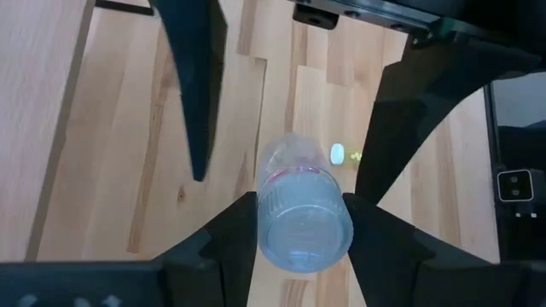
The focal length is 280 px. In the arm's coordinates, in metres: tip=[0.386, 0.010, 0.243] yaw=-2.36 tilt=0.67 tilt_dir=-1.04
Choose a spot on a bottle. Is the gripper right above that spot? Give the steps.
Bottle: at (300, 212)
Where the gripper would land: (300, 204)
Error right in the picture ~ -0.006 m
Error up in the picture ~ -0.006 m
Picture right, in the arm's axes = (cos(yaw), sin(yaw)) = (cos(-2.36), sin(-2.36)) = (-0.710, -0.704)
Picture up, in the arm's axes = (-sin(yaw), cos(yaw)) = (0.704, -0.710)
Move = error right * picture right + error up * picture up = -0.006 * (-0.710, -0.704) + (-0.006) * (0.704, -0.710) = (0.000, 0.008) m
New position = tip + move = (0.386, 0.010) + (0.000, 0.008) = (0.386, 0.018) m
Distance to move = sqrt(0.000**2 + 0.008**2) = 0.008 m
Lined up (within 0.02 m)? 0.008 < 0.02, so yes
